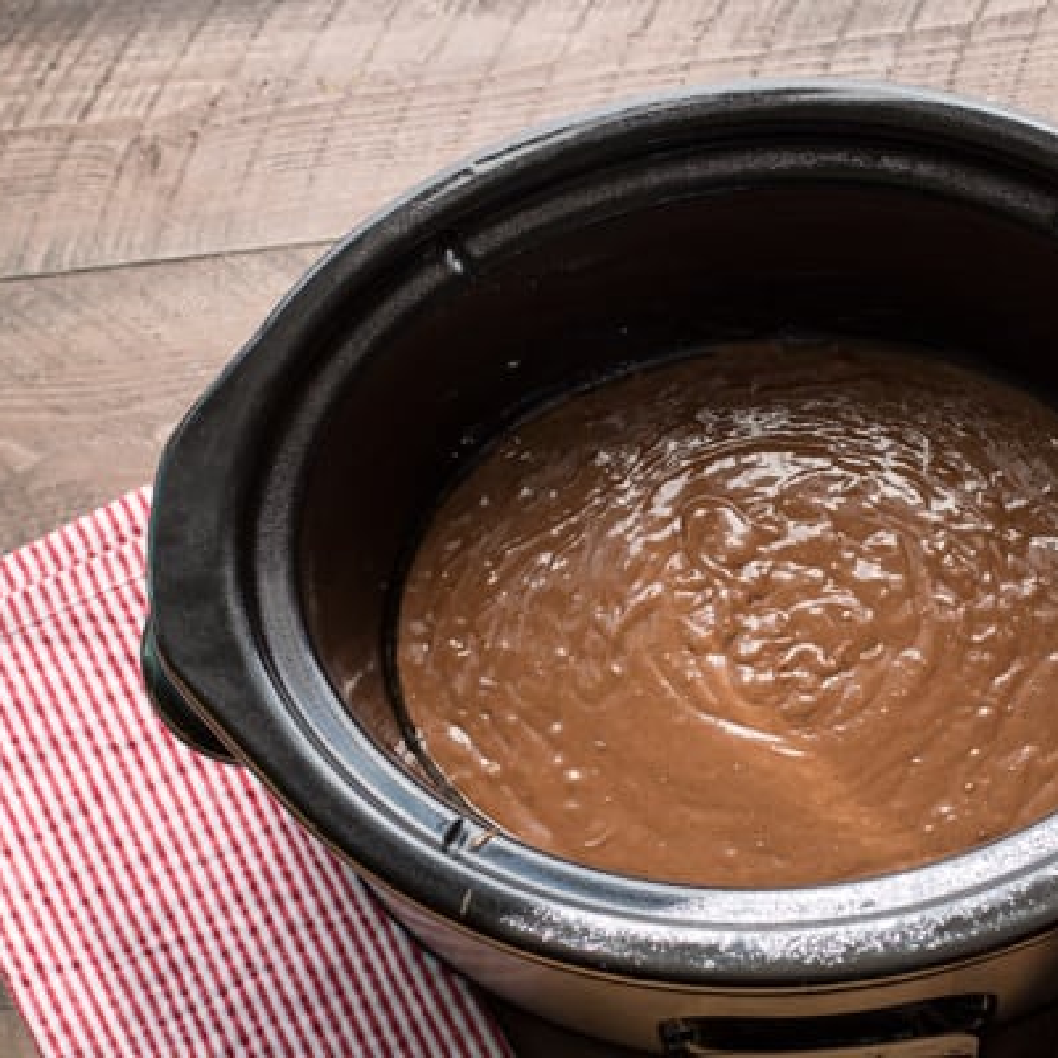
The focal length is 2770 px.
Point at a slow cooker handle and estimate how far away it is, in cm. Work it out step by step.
Position in the image: (178, 704)
Endpoints: (144, 630), (223, 763)
Size in pixels = sqrt((223 - 144)^2 + (763 - 630)^2) = 155 px
True size: about 4.8 cm
Distance from the camera = focal length * true size / size in pixels = 2770 * 4.8 / 155 = 85.8 cm
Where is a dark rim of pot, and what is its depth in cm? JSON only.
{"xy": [858, 919], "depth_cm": 77.4}
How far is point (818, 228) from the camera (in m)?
0.96
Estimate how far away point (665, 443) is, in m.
1.00
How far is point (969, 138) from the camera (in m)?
0.90
